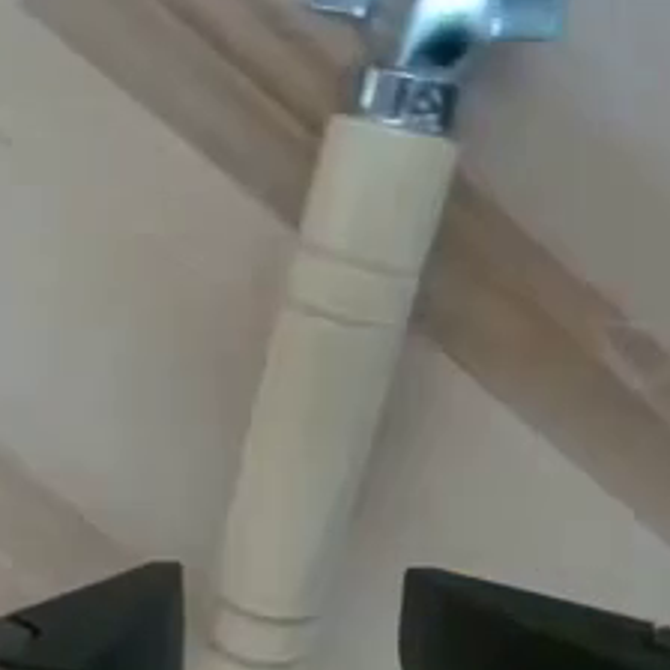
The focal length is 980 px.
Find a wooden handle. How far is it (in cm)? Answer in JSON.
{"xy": [378, 192], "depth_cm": 11.5}
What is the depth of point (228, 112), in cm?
12.6
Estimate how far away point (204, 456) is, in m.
0.144
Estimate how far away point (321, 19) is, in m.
0.121
